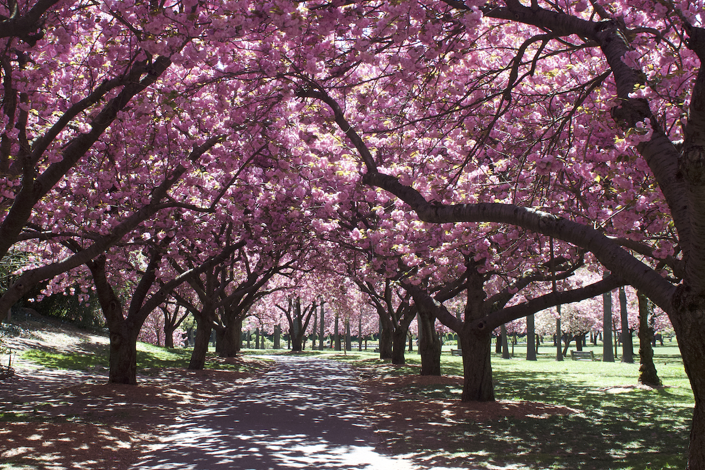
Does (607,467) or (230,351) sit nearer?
(607,467)

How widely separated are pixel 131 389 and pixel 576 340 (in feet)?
230

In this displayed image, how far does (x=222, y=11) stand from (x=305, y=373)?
22.0 metres

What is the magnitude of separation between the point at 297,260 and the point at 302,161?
42.8ft

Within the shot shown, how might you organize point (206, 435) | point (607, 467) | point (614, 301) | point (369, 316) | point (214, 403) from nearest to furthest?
point (607, 467), point (206, 435), point (214, 403), point (614, 301), point (369, 316)

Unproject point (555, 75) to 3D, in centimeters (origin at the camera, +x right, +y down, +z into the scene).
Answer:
(317, -252, 1084)

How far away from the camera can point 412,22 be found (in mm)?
6643

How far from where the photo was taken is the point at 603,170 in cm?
990

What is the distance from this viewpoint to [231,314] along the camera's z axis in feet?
104

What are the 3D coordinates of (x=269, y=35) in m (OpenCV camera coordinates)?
(-0.98, -2.35, 7.75)

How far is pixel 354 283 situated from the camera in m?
33.5

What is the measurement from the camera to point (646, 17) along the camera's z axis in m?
8.38

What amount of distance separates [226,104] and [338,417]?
21.7ft

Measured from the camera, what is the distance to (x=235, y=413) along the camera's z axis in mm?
13871

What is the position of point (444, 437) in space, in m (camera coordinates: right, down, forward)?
(1.40, 3.13, 11.13)

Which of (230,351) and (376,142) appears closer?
(376,142)

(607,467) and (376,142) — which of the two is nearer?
(607,467)

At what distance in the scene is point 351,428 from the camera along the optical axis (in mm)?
12225

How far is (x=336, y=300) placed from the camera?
163ft

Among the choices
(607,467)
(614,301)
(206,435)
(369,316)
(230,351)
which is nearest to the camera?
(607,467)

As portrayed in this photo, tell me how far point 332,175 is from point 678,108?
966 centimetres

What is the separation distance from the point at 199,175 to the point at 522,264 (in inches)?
287

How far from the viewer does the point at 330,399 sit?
17.3 metres
